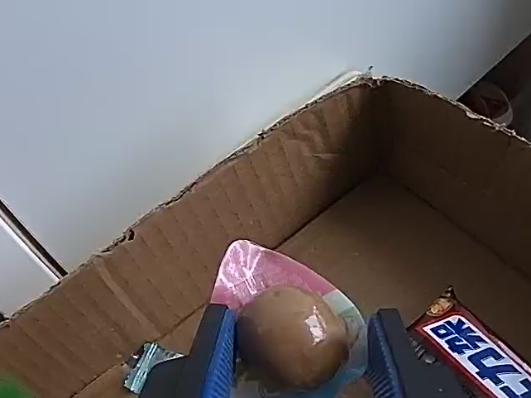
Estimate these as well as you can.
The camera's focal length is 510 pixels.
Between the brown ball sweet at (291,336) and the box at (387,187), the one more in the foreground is the brown ball sweet.
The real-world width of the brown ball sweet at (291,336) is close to 2.6 cm.
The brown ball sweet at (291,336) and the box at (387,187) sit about 15.6 cm from each other.
